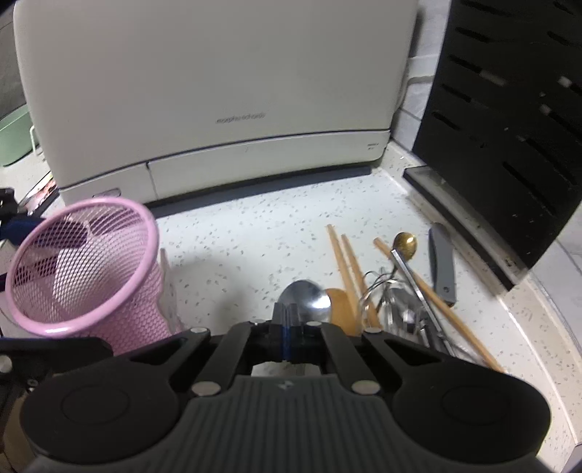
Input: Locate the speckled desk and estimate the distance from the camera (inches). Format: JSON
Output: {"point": [255, 237], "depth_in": 9.9}
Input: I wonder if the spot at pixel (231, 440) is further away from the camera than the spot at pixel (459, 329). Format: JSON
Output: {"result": false}
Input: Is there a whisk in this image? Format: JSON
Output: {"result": true}
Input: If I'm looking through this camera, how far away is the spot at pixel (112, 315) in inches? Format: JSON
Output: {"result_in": 3.7}
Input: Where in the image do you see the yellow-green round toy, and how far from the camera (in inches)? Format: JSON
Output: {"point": null, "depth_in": null}
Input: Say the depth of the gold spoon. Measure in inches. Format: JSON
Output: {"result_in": 9.4}
